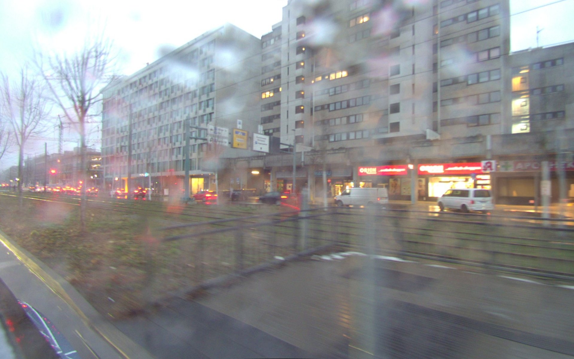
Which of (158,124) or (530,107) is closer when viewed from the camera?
(530,107)

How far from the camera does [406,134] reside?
3860 cm

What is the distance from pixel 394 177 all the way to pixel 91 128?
3768 cm

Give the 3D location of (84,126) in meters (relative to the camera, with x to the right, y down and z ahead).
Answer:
(-5.64, -1.45, 8.50)

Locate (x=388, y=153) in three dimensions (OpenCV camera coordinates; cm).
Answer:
(1192, -279, 3368)

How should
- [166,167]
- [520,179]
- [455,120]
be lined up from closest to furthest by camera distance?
[520,179], [455,120], [166,167]

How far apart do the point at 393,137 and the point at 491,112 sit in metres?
12.4

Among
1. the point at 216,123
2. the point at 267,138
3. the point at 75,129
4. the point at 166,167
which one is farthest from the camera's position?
the point at 166,167

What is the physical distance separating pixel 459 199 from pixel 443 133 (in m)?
20.7

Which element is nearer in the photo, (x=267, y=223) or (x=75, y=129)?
(x=75, y=129)

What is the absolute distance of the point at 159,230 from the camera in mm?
9606

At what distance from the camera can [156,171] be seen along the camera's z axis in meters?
72.3

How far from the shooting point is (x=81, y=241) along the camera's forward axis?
24.4 ft

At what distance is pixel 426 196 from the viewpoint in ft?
123

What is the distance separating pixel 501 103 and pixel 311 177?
84.2ft

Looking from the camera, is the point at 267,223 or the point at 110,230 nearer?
the point at 110,230

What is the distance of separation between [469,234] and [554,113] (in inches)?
239

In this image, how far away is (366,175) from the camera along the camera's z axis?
36899mm

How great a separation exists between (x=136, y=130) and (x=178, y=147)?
73.0ft

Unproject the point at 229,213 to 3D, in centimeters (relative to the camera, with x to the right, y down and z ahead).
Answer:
(-305, 197, 1713)

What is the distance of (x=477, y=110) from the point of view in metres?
39.3

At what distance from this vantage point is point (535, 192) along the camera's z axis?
35891 mm

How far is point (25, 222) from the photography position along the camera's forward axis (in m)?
11.4
